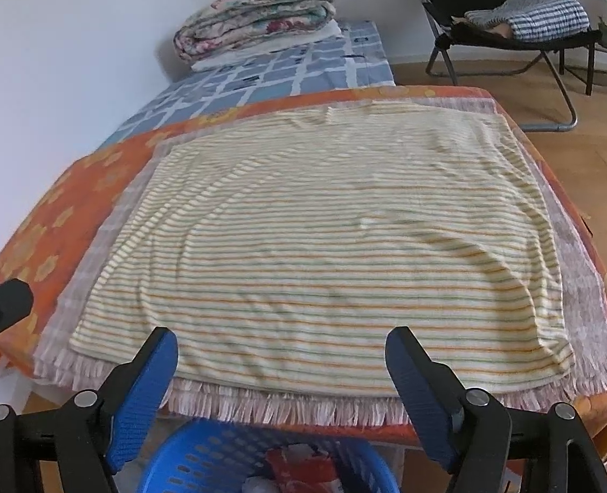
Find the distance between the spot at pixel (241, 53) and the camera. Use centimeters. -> 123.4 cm
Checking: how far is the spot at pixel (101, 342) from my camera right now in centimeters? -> 30.1 cm
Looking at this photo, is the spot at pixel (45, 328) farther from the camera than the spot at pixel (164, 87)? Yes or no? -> No
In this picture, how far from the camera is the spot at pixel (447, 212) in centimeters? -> 32.7 cm
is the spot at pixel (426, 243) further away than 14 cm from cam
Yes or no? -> Yes
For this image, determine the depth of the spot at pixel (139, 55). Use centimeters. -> 114.4 cm
